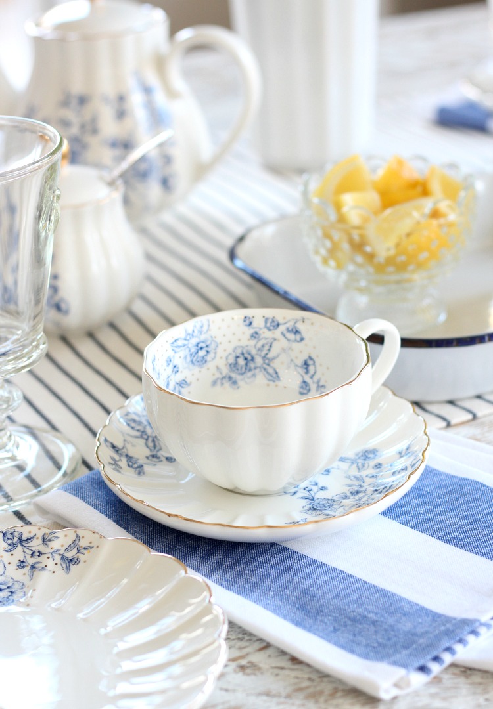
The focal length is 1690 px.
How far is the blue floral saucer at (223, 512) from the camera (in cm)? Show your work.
Opposite edges: (99, 470), (427, 458)
Physical size ≈ 17.9 cm
Size in the image = √((427 - 99)² + (470 - 458)²) = 328 px
Distance from the camera = focal length · physical size / size in the image = 1690 · 17.9 / 328 = 92.2 cm
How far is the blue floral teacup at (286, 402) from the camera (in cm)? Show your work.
Opposite edges: (143, 358), (397, 358)
Physical size ≈ 14.1 cm
Size in the image = 397 - 143 = 254 px
Distance from the camera = focal length · physical size / size in the image = 1690 · 14.1 / 254 = 93.8 cm
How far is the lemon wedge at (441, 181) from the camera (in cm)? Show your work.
Opposite edges: (425, 176), (461, 190)
Physical size ≈ 2.5 cm
Size in the image = √((461 - 425)² + (190 - 176)²) = 39 px
Distance from the camera = focal length · physical size / size in the image = 1690 · 2.5 / 39 = 108.3 cm
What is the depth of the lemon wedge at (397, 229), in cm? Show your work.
Opposite edges: (430, 197), (375, 254)
Physical size ≈ 4.9 cm
Size in the image = √((430 - 375)² + (254 - 197)²) = 79 px
Distance from the camera = focal length · physical size / size in the image = 1690 · 4.9 / 79 = 104.8 cm
